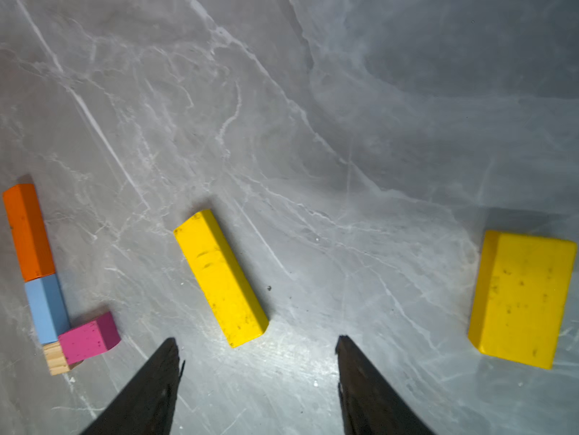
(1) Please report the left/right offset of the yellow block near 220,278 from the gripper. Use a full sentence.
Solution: I need to move sideways to line up with the yellow block near 220,278, and the move is 28 mm left.
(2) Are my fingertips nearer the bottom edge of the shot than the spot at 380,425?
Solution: No.
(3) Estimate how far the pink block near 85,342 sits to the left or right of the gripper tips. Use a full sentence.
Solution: Lining my fingers up with the pink block near 85,342 takes a sideways move of 159 mm left.
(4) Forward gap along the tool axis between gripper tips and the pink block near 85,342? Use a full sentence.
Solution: The forward offset of the pink block near 85,342 from the gripper's fingertips along the tool axis is 86 mm.
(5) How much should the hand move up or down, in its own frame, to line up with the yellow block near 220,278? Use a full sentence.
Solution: The TCP, moving up or down in the gripper frame to center on the yellow block near 220,278, needs to go 27 mm down.
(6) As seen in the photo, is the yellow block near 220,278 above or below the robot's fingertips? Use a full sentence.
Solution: In the photo, the yellow block near 220,278 is above the robot's fingertips.
